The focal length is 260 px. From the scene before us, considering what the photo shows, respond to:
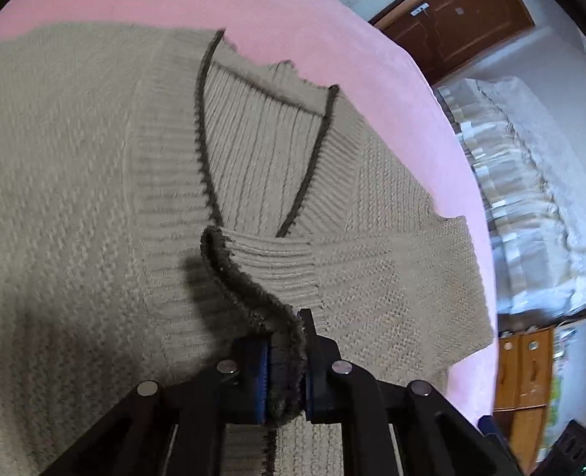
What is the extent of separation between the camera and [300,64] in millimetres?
231

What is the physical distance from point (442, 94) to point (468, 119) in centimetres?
37.8

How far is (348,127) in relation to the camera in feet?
0.71

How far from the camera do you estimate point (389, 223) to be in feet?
0.68

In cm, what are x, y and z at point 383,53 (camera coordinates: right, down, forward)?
(26.3, -52.5, 56.4)

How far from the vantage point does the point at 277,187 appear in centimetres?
14.9

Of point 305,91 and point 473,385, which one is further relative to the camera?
point 473,385

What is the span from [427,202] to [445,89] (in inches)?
68.29

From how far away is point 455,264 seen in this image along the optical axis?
0.22 meters

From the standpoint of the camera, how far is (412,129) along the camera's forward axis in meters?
0.38

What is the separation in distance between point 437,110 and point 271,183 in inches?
32.46

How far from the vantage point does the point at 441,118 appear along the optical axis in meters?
0.65

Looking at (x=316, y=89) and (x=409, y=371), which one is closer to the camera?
(x=409, y=371)

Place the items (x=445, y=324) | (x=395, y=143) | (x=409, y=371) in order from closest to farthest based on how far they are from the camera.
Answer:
(x=409, y=371) → (x=445, y=324) → (x=395, y=143)

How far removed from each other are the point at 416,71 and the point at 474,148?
54.4cm

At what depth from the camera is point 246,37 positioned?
7.74 inches

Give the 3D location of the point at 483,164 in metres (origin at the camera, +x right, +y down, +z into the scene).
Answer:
(0.968, -0.388, 1.009)

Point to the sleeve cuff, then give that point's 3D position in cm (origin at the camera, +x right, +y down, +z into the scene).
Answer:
(254, 294), at (-1.6, 2.3, 10.3)
